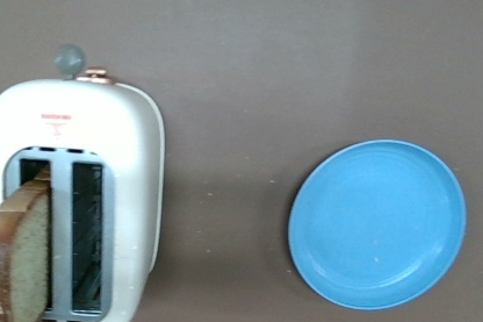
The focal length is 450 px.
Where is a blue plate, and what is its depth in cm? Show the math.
Position in the image: (377, 223)
Opposite edges: (289, 224), (465, 224)
Size in the image = 465 − 289 = 176 px
True size ≈ 19.8 cm
Depth = focal length × true size ÷ size in the image = 450 × 19.8 ÷ 176 = 50.6 cm
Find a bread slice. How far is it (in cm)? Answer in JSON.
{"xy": [13, 276], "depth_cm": 30.4}
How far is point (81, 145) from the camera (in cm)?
34.7
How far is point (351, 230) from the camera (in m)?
0.52
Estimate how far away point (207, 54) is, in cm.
48.3
